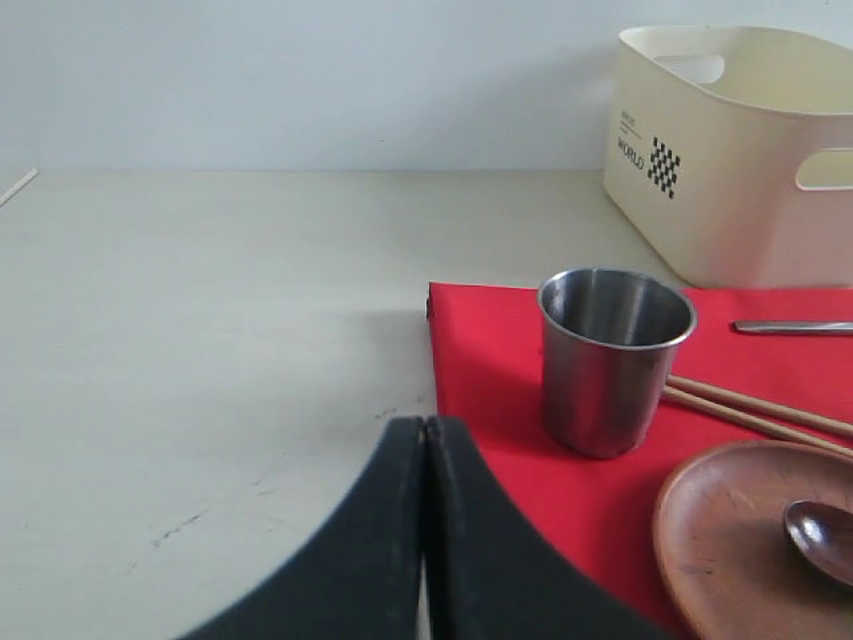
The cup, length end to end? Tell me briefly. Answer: around 9.7 cm
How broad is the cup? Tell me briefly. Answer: About 6.3 cm across.
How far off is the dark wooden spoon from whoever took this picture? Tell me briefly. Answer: Approximately 29.3 cm.
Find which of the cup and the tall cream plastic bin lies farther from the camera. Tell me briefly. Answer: Farther: the tall cream plastic bin
